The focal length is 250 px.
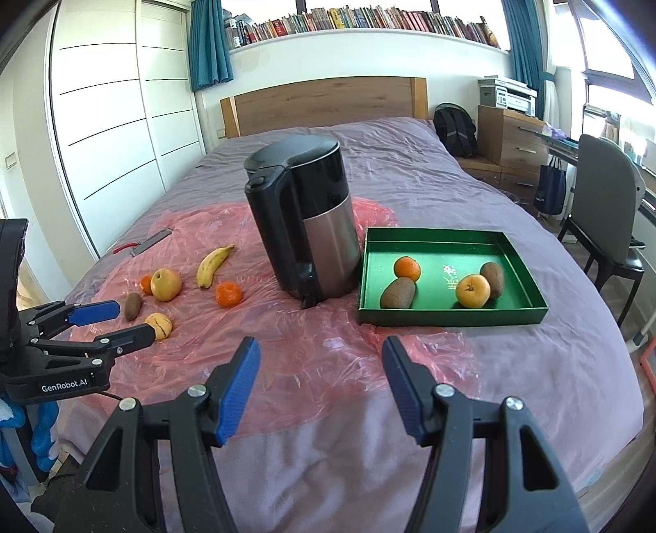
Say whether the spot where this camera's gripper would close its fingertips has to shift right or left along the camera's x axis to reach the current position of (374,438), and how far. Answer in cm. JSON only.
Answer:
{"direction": "right", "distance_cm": 5.3}

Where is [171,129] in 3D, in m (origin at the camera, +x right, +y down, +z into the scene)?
(-1.055, -1.046, 1.359)

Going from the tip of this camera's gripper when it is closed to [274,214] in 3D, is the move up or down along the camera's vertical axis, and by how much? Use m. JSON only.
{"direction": "up", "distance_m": 0.097}

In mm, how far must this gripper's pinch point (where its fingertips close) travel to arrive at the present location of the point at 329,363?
163

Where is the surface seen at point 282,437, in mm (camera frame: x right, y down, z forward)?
(-40, 173, 230)

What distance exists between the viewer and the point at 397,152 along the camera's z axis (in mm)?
1102

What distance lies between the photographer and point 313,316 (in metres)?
0.35

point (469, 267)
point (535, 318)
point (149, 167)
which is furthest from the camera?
point (149, 167)

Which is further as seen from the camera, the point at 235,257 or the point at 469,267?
the point at 235,257

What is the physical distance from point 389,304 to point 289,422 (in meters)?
0.20

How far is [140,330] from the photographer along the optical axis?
0.497ft

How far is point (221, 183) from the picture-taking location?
1.00m

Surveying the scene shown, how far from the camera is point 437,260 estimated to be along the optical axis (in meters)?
0.42

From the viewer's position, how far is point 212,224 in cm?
62.3

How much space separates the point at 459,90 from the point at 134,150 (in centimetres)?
225.2

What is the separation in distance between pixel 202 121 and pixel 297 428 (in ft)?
7.46

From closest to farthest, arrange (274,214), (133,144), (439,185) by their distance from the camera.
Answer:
(274,214) → (439,185) → (133,144)

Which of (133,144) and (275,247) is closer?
(275,247)

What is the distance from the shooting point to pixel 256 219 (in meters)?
0.25

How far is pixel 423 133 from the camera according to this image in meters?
1.28

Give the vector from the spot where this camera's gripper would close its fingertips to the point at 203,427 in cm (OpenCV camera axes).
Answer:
(-3.6, 0.9, -6.8)

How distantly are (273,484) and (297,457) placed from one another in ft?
0.14

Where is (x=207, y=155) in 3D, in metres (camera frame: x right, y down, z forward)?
(-0.751, -0.808, 1.443)

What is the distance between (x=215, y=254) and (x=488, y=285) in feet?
1.65

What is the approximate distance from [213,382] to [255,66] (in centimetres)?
213.6

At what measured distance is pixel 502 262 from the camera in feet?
1.28

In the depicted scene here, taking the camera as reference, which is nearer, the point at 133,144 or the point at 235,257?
the point at 235,257
